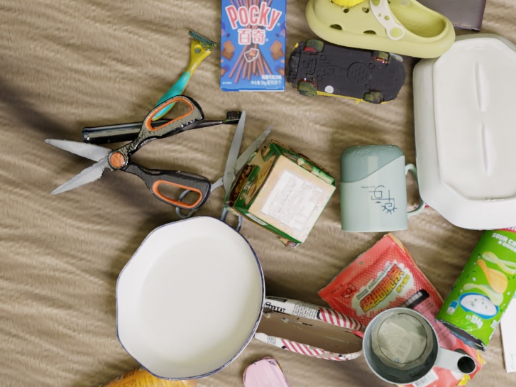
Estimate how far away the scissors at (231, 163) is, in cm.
86.4
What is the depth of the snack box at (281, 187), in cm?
80.9
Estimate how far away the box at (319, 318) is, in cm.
81.7
